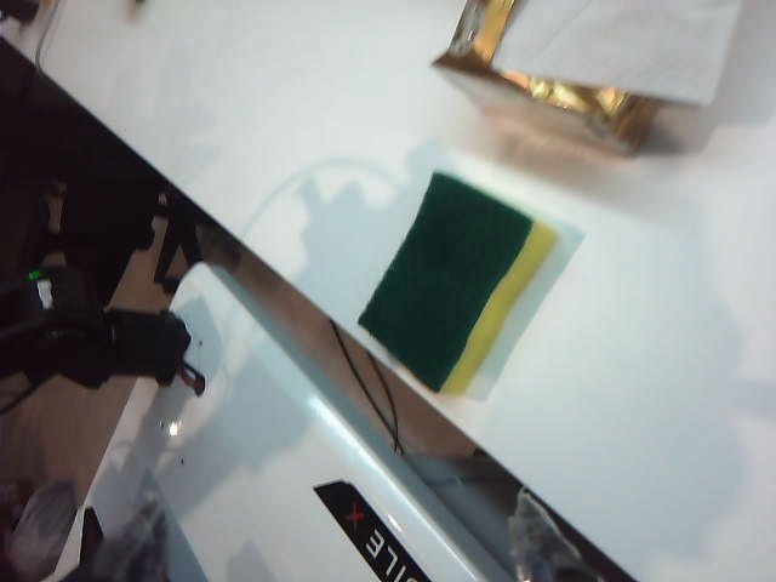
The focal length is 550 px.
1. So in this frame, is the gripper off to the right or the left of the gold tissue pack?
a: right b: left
b
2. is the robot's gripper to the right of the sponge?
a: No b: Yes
a
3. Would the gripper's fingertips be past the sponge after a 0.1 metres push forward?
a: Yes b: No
b
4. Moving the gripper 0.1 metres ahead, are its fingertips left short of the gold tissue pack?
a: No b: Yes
b
